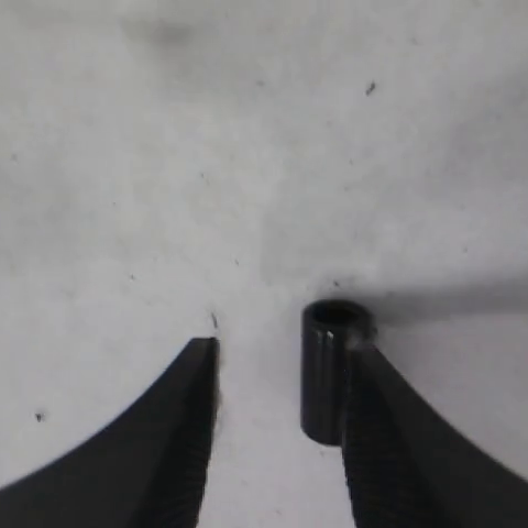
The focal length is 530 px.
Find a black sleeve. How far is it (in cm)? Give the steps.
Pixel: (332, 369)
Edge pixels: (334, 446), (337, 299)
Size in the image = √((337 − 334)² + (446 − 299)²) = 147 px
Physical size ≈ 3.8 cm
Depth = focal length × physical size ÷ size in the image = 530 × 3.8 ÷ 147 = 13.7 cm
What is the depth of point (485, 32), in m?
0.110
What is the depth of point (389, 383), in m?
0.099
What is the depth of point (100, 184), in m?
0.155
